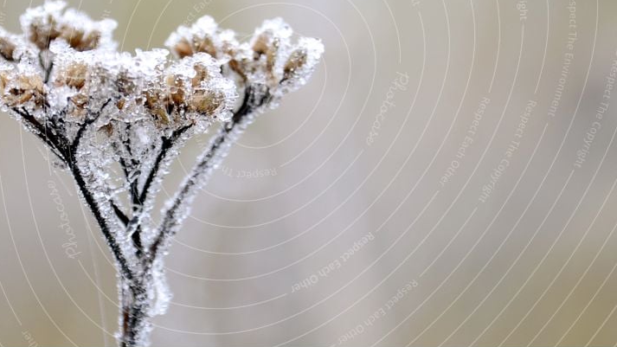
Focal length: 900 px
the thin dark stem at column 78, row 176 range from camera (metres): 0.114
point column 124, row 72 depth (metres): 0.108
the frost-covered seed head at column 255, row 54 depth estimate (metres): 0.122
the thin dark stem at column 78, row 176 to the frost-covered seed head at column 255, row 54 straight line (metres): 0.029
